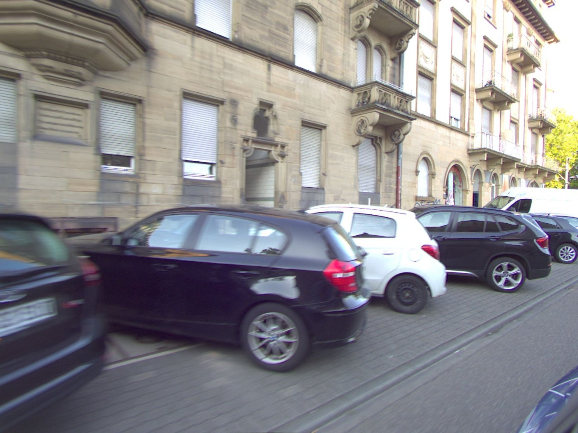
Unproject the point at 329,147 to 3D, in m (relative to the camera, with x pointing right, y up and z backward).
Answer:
(1.39, 2.32, -12.62)

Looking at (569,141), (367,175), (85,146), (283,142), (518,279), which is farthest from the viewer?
(569,141)

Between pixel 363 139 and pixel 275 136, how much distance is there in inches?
188

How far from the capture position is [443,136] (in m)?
18.4

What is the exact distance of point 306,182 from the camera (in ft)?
40.1

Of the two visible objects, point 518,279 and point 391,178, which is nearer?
point 518,279

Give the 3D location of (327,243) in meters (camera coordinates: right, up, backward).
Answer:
(0.36, -0.24, -3.44)

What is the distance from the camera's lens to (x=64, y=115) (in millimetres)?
7272

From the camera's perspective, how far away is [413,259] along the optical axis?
5.17m

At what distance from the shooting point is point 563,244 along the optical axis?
36.8 feet

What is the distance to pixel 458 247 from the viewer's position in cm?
706

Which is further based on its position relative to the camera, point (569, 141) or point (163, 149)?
point (569, 141)

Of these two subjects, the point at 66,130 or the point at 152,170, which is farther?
the point at 152,170

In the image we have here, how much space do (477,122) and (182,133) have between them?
18.5m

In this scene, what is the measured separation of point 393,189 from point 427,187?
3322 mm

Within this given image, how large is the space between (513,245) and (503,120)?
69.0 ft

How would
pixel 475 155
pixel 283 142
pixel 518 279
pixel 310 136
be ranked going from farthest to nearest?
pixel 475 155, pixel 310 136, pixel 283 142, pixel 518 279

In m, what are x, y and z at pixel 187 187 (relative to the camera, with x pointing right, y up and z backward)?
(-2.60, 0.72, -9.03)

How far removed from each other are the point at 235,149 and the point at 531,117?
27.3 meters

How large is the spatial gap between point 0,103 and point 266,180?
283 inches

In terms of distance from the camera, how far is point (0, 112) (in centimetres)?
659

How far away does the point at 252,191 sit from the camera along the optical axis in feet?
40.9

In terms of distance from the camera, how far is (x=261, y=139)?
1061 centimetres
